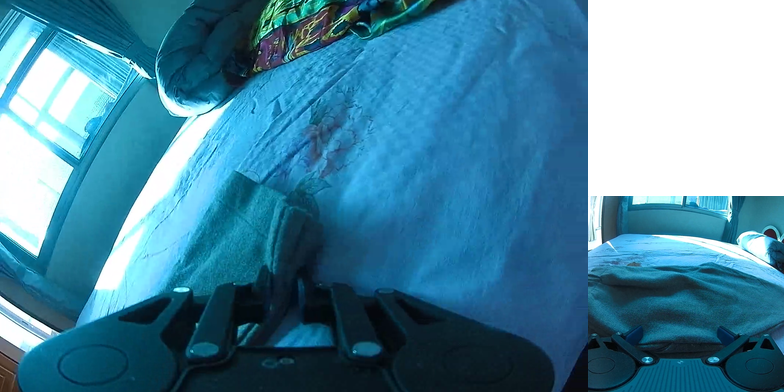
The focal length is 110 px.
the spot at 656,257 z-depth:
41 cm
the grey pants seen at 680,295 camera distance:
19 cm
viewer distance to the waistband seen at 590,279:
16 cm
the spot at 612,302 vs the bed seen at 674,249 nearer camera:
The spot at 612,302
